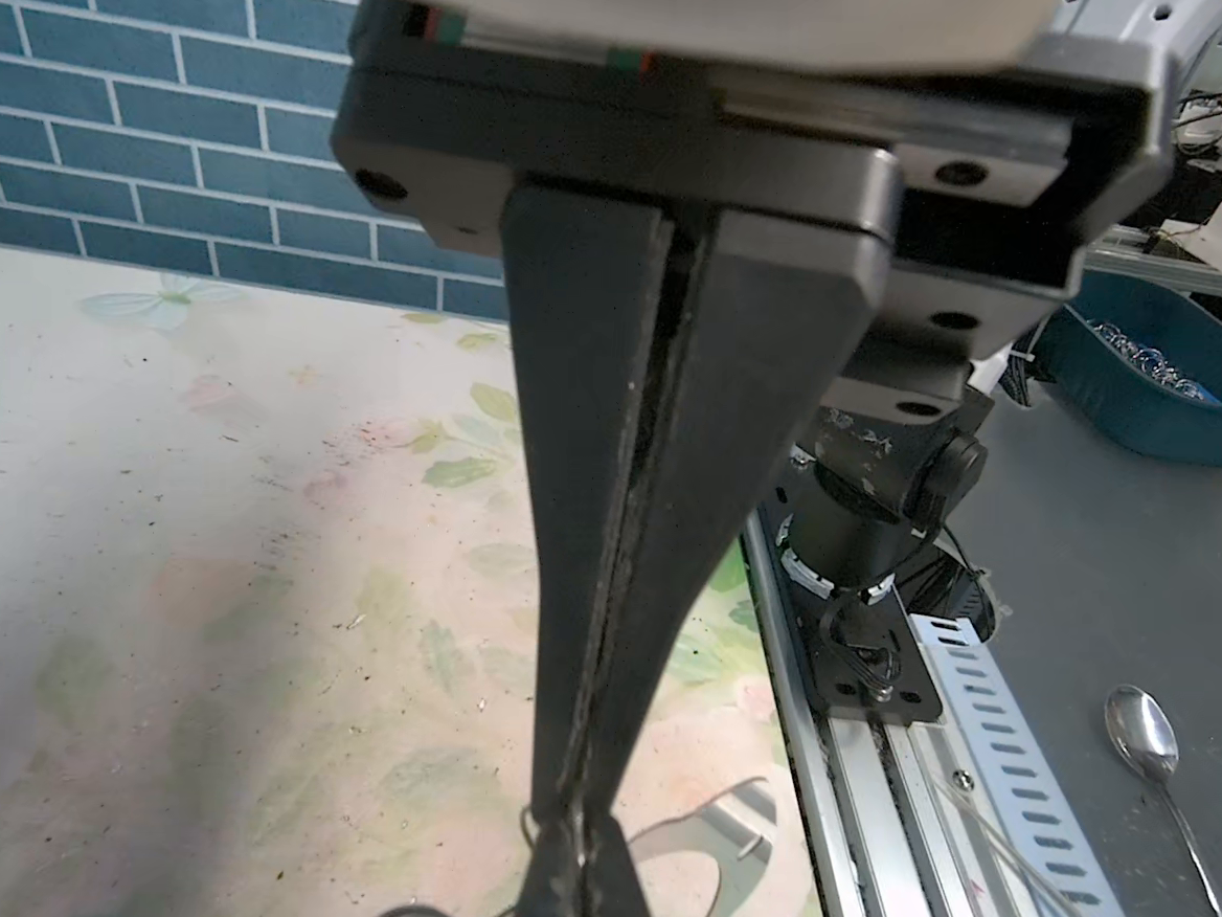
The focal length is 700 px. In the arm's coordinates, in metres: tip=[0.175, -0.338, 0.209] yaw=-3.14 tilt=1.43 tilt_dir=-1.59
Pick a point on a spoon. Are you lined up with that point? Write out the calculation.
Spoon: at (1135, 723)
Where the gripper would land if lowered vertically: (579, 825)
Error right in the image ≈ 0.324 m
Error up in the image ≈ 0.171 m
Image right, in the arm's axes = (cos(yaw), sin(yaw)) = (cos(-3.14), sin(-3.14)) = (-1.000, -0.002)
Image up, in the arm's axes = (-sin(yaw), cos(yaw)) = (0.002, -1.000)
Move = error right × image right + error up × image up = 0.324 × (-1.000, -0.002) + 0.171 × (0.002, -1.000) = (-0.324, -0.172) m
New position = tip + move = (0.175, -0.338) + (-0.324, -0.172) = (-0.149, -0.510) m
Distance to move = √((-0.324)² + (-0.172)²) = 0.367 m
Lined up (within 0.02 m)? 0.367 ≥ 0.02, so no
